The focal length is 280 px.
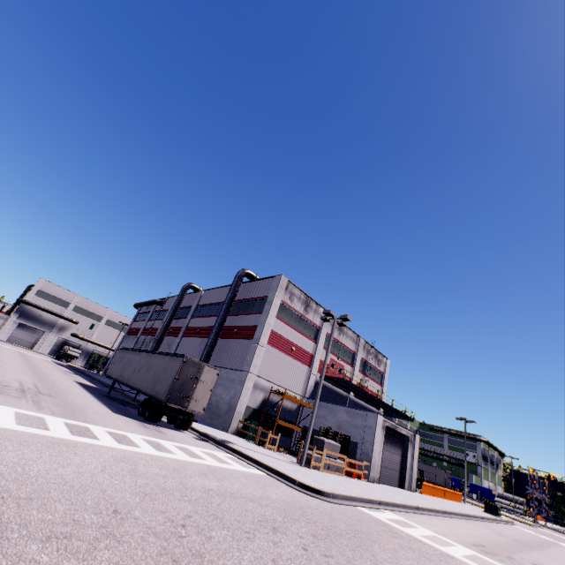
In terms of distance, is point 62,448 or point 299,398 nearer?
point 62,448

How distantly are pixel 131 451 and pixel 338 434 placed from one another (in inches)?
707

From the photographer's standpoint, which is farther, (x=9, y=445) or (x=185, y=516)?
(x=9, y=445)

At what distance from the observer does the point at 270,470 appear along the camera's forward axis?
13.0 metres

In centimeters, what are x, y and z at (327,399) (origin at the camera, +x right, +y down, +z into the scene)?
(513, 1319, 3186)

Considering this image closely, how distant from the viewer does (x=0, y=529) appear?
3432 mm

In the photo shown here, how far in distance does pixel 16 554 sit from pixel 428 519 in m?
19.0

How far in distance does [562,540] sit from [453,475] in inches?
1628

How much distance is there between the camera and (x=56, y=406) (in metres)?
11.8

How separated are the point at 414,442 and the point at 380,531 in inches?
860

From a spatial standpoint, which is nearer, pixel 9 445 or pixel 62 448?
pixel 9 445

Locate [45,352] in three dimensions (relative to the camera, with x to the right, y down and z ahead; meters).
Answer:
(-54.91, 16.26, 65.44)

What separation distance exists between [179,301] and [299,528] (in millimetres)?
36832

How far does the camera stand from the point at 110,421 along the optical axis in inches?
494

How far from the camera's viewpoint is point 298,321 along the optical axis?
99.0 ft

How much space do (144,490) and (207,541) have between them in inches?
84.1

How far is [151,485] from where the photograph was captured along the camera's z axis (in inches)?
258

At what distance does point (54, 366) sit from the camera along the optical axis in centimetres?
3591

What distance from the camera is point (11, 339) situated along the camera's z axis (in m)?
62.0

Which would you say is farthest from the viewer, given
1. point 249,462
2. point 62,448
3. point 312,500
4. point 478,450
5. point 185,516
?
point 478,450

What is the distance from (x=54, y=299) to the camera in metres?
67.8

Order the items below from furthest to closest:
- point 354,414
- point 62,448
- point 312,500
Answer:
point 354,414 → point 312,500 → point 62,448

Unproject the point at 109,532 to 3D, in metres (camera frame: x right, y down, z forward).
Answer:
(-2.53, 3.65, 4.12)
